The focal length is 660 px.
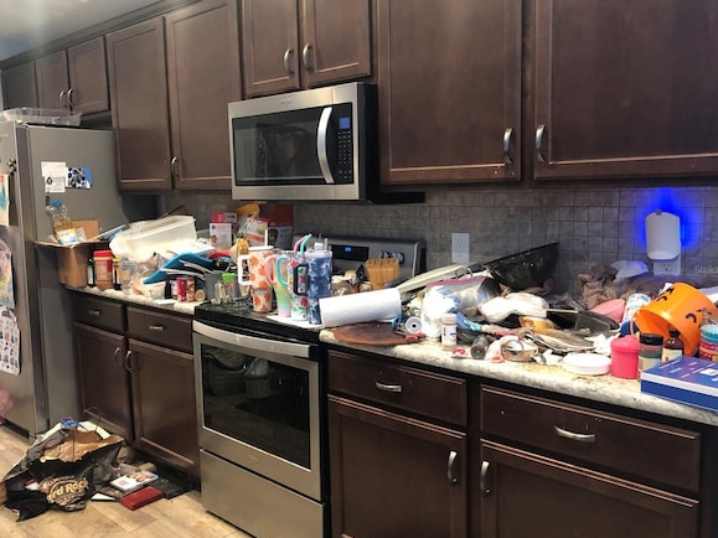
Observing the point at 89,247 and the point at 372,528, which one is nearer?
the point at 372,528

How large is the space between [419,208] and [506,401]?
43.3 inches

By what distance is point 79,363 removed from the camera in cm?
340

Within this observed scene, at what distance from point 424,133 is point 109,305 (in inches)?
70.2

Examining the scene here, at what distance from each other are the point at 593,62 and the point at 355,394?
46.0 inches

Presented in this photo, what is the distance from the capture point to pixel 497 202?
2394 millimetres

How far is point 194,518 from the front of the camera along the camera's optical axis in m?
2.64

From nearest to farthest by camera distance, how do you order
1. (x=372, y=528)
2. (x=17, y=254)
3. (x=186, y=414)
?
(x=372, y=528) < (x=186, y=414) < (x=17, y=254)

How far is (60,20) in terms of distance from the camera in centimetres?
391

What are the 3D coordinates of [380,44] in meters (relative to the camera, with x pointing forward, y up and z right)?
(2.25, 0.76, 0.07)

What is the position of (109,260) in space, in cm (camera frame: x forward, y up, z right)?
(315, 4, -120)

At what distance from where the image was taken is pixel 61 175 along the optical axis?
3.29 meters

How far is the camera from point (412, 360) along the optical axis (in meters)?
1.87

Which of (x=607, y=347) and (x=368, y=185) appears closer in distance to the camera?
(x=607, y=347)

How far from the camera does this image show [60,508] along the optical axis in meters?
2.73

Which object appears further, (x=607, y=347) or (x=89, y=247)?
(x=89, y=247)

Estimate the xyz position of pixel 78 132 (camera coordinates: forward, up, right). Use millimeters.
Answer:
(3331, 695, -1422)

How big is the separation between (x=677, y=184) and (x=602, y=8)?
50 cm

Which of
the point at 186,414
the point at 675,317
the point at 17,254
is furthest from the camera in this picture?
the point at 17,254

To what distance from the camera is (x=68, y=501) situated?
2723 mm

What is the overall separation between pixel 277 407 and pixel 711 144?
1.54 m

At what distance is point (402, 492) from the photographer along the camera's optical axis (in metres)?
1.98

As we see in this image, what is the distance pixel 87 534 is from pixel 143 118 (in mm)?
1933
